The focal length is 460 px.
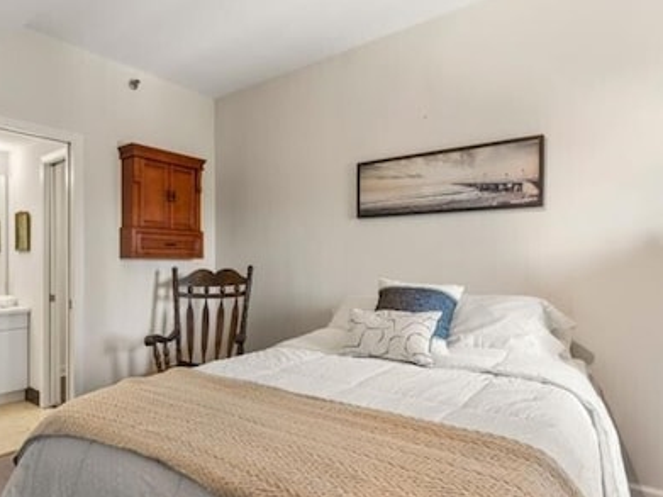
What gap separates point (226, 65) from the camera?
11.3ft

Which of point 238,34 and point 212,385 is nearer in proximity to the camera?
point 212,385

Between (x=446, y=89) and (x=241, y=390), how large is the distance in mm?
2190

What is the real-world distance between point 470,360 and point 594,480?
27.7 inches

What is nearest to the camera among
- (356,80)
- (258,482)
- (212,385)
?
(258,482)

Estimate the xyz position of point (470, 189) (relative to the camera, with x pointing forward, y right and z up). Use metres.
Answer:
(2.75, 0.80, 0.34)

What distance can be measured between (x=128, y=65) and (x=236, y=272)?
5.72 feet

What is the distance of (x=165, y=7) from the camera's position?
8.78 ft

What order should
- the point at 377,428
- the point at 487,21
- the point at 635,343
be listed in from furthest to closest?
the point at 487,21 → the point at 635,343 → the point at 377,428

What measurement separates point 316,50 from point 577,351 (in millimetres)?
2512

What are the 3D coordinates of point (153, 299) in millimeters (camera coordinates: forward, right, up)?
(3529, -1401, -403)

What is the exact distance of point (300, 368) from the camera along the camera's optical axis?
2.00 m

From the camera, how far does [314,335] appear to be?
2653mm

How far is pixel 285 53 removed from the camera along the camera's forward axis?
10.9ft

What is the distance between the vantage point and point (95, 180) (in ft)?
10.5

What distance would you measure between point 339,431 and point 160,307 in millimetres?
2722

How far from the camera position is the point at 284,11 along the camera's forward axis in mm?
2760

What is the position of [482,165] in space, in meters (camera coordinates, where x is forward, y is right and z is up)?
(2.71, 0.85, 0.47)

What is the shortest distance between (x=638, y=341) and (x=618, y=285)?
0.28 metres

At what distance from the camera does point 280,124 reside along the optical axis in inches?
144

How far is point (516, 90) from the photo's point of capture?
2658 millimetres

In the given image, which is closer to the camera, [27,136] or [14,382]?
[27,136]

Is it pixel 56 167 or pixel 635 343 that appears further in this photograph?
pixel 56 167
